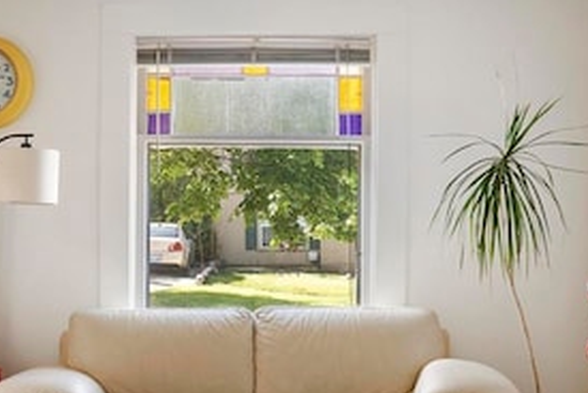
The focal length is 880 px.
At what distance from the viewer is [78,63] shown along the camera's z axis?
175 inches

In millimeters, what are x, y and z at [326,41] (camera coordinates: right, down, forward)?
(160, -787, 4578)

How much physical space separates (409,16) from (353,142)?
0.68 meters

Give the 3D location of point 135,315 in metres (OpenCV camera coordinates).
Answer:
(-0.75, 0.56, 4.15)

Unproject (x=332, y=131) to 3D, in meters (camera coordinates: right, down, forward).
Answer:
(0.19, -0.33, 4.58)

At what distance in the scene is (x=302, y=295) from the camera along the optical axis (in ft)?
15.1

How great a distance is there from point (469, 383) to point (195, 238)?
1673 millimetres

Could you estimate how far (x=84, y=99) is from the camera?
4.43 metres

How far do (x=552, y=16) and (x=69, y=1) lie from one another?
7.93 feet

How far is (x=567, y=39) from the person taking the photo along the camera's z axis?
14.9 feet

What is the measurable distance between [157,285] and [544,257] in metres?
1.97

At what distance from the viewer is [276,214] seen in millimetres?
4568

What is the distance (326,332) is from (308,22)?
5.09 feet

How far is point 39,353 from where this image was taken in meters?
4.35

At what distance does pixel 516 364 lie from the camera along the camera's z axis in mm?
4421

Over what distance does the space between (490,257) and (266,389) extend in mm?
1219

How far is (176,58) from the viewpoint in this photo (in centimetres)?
456

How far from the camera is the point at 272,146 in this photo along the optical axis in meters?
4.57
